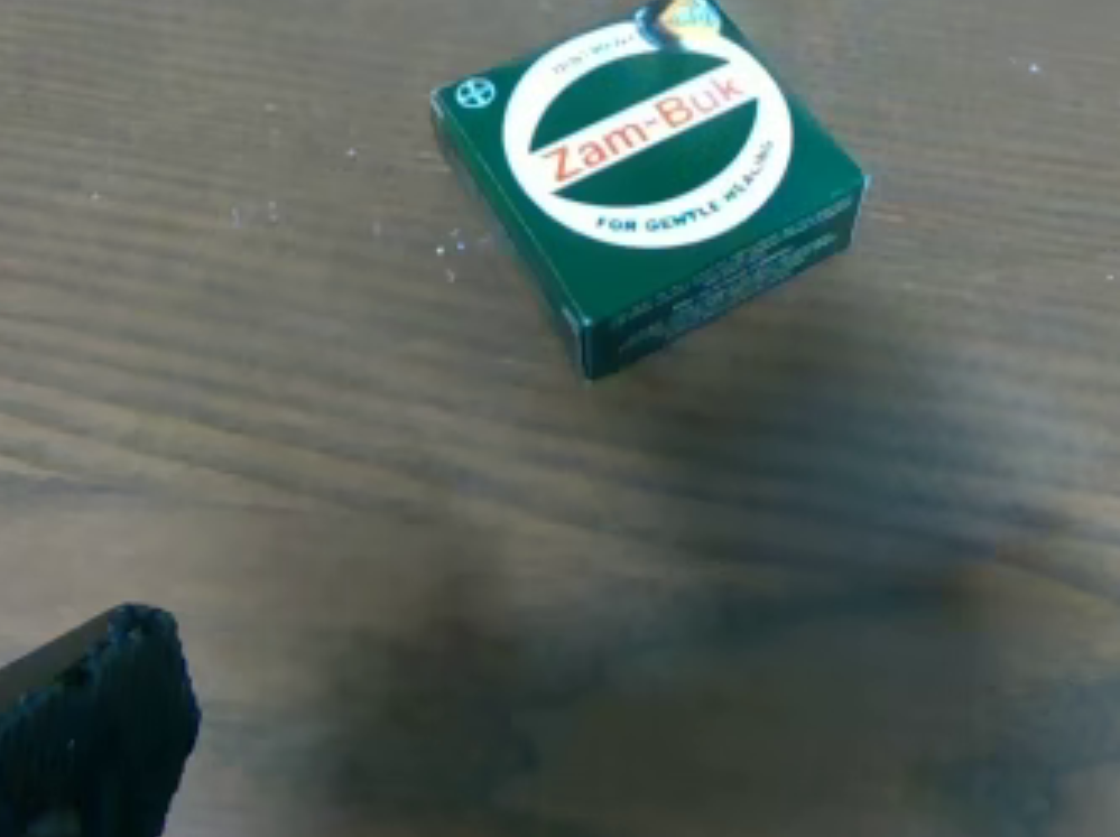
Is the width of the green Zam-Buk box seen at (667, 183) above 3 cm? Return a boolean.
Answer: True
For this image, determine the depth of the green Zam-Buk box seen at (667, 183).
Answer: 20.9 cm, roughly.
